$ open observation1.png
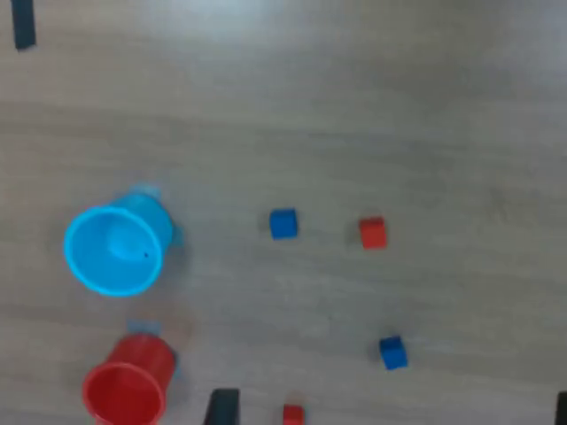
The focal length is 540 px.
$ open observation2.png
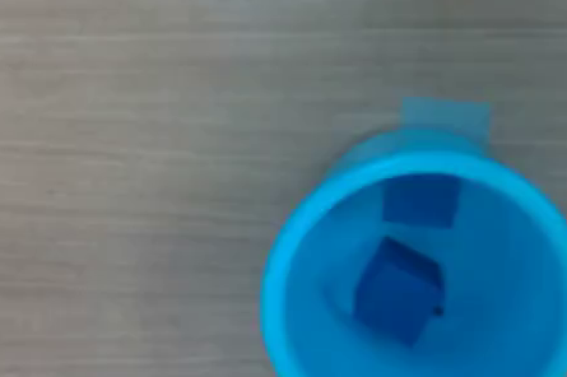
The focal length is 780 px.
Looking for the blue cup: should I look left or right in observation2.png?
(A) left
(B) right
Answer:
B
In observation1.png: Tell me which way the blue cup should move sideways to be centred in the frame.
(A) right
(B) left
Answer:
A
